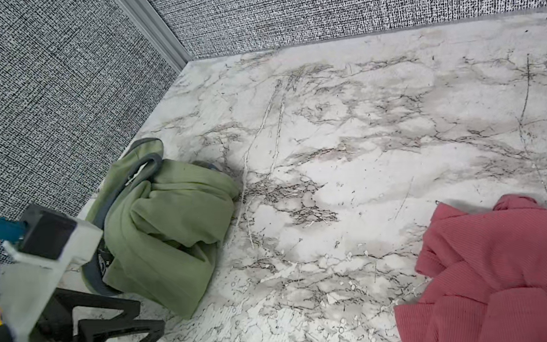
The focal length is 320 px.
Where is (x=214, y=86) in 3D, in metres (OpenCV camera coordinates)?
(-0.110, -0.157, 0.706)

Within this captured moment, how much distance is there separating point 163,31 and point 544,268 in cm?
86.7

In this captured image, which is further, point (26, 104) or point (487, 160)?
point (26, 104)

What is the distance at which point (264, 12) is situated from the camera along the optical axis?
2.196ft

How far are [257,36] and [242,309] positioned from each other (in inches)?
21.42

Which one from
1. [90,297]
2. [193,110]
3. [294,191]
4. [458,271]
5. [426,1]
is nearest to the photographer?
[458,271]

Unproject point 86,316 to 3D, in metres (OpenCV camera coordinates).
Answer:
(-0.176, 0.134, 0.335)

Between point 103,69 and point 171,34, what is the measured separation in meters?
0.171

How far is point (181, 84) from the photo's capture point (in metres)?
0.787

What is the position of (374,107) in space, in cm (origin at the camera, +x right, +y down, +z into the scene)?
(14.1, -8.1, 43.1)

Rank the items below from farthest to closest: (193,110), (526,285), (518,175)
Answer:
1. (193,110)
2. (518,175)
3. (526,285)

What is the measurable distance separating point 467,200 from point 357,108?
20.5 cm

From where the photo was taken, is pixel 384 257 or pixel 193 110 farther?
pixel 193 110

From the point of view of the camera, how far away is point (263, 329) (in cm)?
33.3

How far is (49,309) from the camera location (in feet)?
0.951

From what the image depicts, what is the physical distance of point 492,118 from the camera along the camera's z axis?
32.4 cm

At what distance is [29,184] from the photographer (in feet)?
2.302

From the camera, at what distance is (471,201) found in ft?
0.938

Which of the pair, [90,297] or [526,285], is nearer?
[526,285]

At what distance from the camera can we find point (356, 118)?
0.438 meters

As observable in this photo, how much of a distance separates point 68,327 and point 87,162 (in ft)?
1.814

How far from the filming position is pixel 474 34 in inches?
16.16

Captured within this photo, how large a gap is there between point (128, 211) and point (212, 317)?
146 mm
